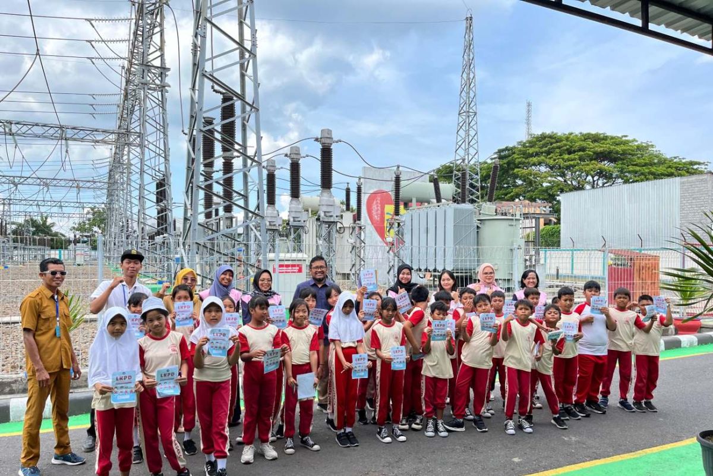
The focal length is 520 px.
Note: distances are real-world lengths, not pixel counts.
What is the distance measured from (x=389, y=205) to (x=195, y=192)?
13264 mm

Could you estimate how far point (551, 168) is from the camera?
38.3 meters

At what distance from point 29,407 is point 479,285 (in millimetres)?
4797

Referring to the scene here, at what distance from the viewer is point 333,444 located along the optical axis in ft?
15.9

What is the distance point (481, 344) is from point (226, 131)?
6.25 m

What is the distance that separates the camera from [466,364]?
527 centimetres

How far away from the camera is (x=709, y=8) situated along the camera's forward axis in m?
5.00

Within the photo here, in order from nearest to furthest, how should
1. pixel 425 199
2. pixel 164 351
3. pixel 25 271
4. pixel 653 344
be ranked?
pixel 164 351 < pixel 653 344 < pixel 25 271 < pixel 425 199

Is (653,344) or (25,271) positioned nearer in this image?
(653,344)

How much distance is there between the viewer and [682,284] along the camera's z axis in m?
4.93

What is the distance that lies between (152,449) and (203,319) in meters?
1.03

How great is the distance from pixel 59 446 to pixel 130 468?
87 centimetres

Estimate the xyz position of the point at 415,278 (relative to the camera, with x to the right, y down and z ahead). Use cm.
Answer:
(183, 126, 1612)

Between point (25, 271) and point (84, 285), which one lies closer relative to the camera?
point (84, 285)

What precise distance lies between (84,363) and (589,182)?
119 feet

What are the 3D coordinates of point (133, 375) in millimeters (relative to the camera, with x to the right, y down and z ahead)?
(-1554, 954, 3627)

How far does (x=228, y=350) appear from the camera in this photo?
4246 mm

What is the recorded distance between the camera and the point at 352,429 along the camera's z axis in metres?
5.18

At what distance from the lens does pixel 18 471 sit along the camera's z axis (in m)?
4.16

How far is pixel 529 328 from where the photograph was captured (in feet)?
17.4

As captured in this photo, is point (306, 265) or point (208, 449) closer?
point (208, 449)

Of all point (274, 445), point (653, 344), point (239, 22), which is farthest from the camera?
point (239, 22)

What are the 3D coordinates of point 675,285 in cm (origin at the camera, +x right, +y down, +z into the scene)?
(289, 43, 473)
